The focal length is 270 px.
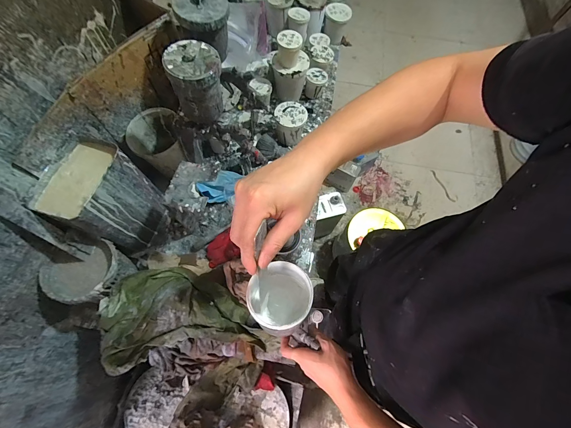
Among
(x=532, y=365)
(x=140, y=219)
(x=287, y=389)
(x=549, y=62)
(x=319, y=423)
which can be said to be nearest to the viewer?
(x=532, y=365)

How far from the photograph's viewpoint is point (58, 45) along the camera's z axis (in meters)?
0.49

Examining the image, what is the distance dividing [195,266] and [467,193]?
1.48 m

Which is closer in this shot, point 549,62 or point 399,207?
point 549,62

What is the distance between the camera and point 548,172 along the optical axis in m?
0.21

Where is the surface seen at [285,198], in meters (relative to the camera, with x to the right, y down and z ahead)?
(0.000, -0.015, 0.265)

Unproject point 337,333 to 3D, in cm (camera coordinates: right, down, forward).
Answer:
(11.8, 27.2, 61.8)

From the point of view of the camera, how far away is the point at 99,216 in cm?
51.5

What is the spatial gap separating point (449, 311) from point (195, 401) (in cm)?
88.5

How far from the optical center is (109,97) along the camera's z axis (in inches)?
22.66

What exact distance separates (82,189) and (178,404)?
736mm

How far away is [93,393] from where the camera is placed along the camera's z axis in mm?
740

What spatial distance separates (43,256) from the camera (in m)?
0.53

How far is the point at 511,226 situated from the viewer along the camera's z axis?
0.725 feet

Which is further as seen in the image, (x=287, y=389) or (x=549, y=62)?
(x=287, y=389)

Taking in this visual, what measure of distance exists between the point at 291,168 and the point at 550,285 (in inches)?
8.66

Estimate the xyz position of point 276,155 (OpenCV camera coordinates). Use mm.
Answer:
(-24, -166, 766)

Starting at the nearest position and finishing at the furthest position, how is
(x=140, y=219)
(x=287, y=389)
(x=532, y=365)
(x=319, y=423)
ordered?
(x=532, y=365) < (x=140, y=219) < (x=287, y=389) < (x=319, y=423)

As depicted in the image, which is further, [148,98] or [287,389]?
[287,389]

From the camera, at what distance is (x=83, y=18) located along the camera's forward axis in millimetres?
535

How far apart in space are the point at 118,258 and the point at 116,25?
52.5 centimetres

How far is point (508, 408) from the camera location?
0.20 meters
